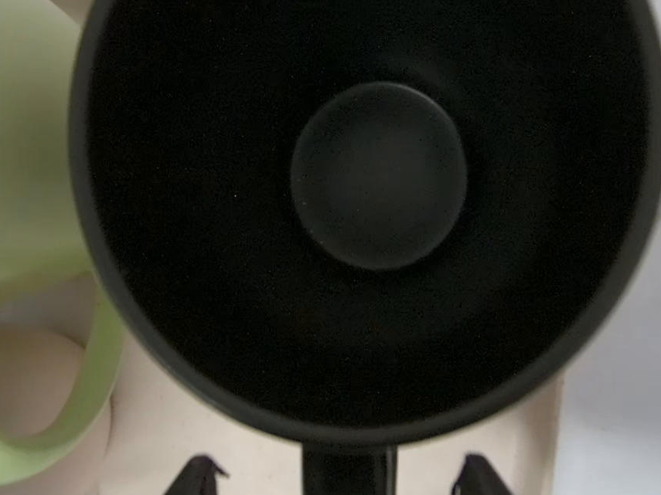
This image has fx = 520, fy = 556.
Find the depth of the black cup at (373, 114). Reply in plain English.
That's 17.0 cm.
What's the range from the camera to the point at (100, 65)? Reply in plain English.
Looks like 8.1 cm.
What is the distance between the point at (138, 144) and the point at (110, 113), measured point to point? Reply in plain English.
Approximately 0.9 cm.
